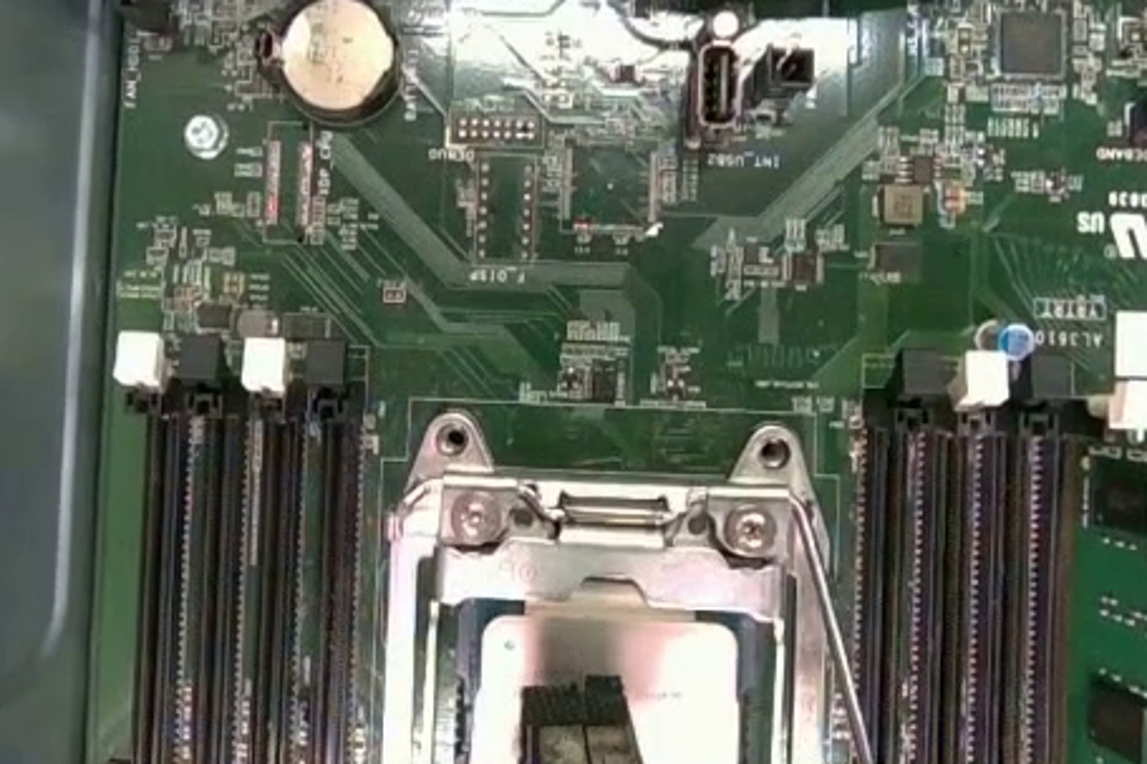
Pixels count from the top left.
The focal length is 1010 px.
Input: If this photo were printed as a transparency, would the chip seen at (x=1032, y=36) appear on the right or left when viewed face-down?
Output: Left.
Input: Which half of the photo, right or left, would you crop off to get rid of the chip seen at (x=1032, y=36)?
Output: Right.
